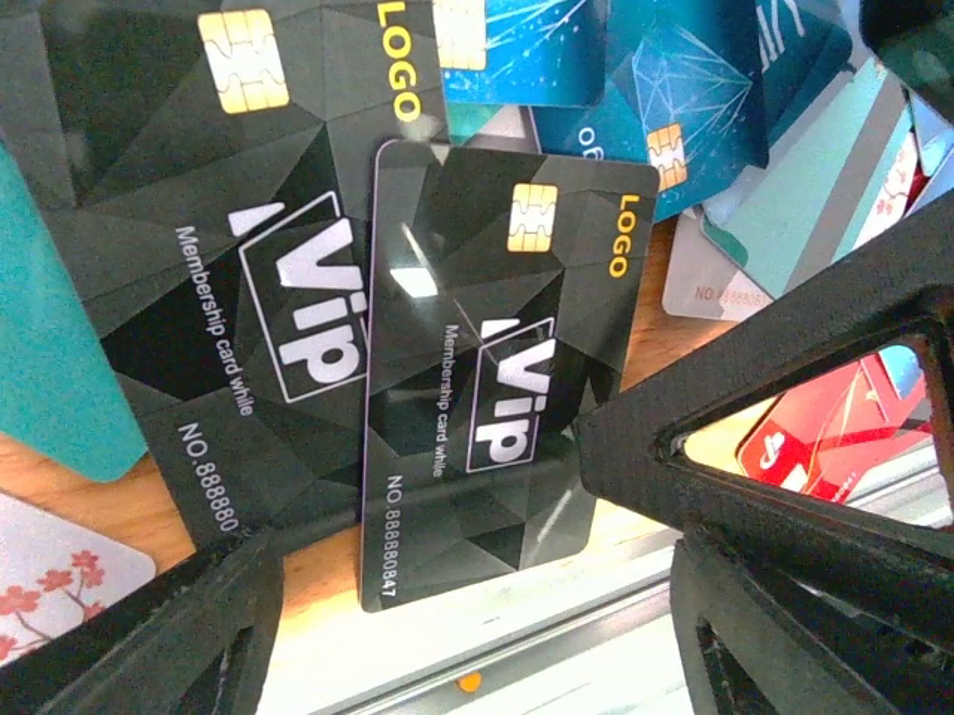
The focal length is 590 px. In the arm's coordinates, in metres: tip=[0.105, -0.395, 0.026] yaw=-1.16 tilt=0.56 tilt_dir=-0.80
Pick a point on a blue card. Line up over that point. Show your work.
Blue card: pixel (534, 52)
Going straight down, the gripper lands at: (436, 519)
Offset right in the image ≈ 0.016 m
Offset up in the image ≈ 0.079 m
Image right, in the arm's axes = (cos(yaw), sin(yaw)) = (cos(-1.16), sin(-1.16)) = (0.399, -0.917)
Image up, in the arm's axes = (-sin(yaw), cos(yaw)) = (0.917, 0.399)
Move = offset right · image right + offset up · image up = 0.016 · (0.399, -0.917) + 0.079 · (0.917, 0.399) = (0.079, 0.017) m
Target = tip + move = (0.105, -0.395) + (0.079, 0.017) = (0.184, -0.378) m
Distance to move = √(0.079² + 0.017²) = 0.081 m
Lined up already (within 0.02 m)? 0.081 ≥ 0.02, so no
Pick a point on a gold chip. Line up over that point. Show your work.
Gold chip: pixel (243, 55)
Going straight down, the gripper lands at: (436, 519)
Offset right in the image ≈ -0.028 m
Offset up in the image ≈ 0.074 m
Image right, in the arm's axes = (cos(yaw), sin(yaw)) = (cos(-1.16), sin(-1.16)) = (0.399, -0.917)
Image up, in the arm's axes = (-sin(yaw), cos(yaw)) = (0.917, 0.399)
Move = offset right · image right + offset up · image up = -0.028 · (0.399, -0.917) + 0.074 · (0.917, 0.399) = (0.057, 0.055) m
Target = tip + move = (0.105, -0.395) + (0.057, 0.055) = (0.162, -0.340) m
Distance to move = √(0.057² + 0.055²) = 0.079 m
Lined up already (within 0.02 m)? 0.079 ≥ 0.02, so no
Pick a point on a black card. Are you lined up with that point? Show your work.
Black card: pixel (509, 256)
Going straight down, the gripper lands at: (436, 519)
Offset right in the image ≈ 0.011 m
Offset up in the image ≈ 0.049 m
Image right, in the arm's axes = (cos(yaw), sin(yaw)) = (cos(-1.16), sin(-1.16)) = (0.399, -0.917)
Image up, in the arm's axes = (-sin(yaw), cos(yaw)) = (0.917, 0.399)
Move = offset right · image right + offset up · image up = 0.011 · (0.399, -0.917) + 0.049 · (0.917, 0.399) = (0.049, 0.009) m
Target = tip + move = (0.105, -0.395) + (0.049, 0.009) = (0.154, -0.386) m
Distance to move = √(0.049² + 0.009²) = 0.050 m
Lined up (within 0.02 m)? 0.050 ≥ 0.02, so no
